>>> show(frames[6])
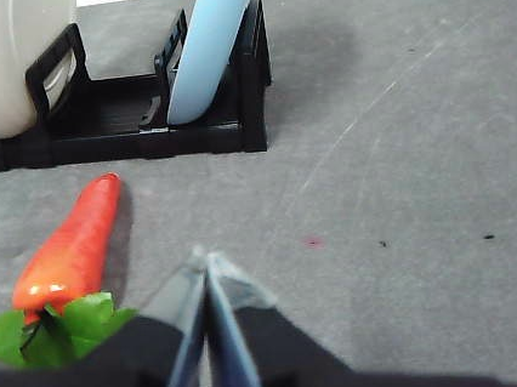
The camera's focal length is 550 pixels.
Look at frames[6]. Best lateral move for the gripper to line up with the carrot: left.
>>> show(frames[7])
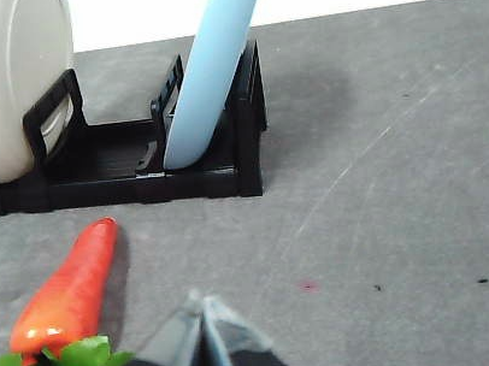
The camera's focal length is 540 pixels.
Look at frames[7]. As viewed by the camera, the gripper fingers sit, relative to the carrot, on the right.
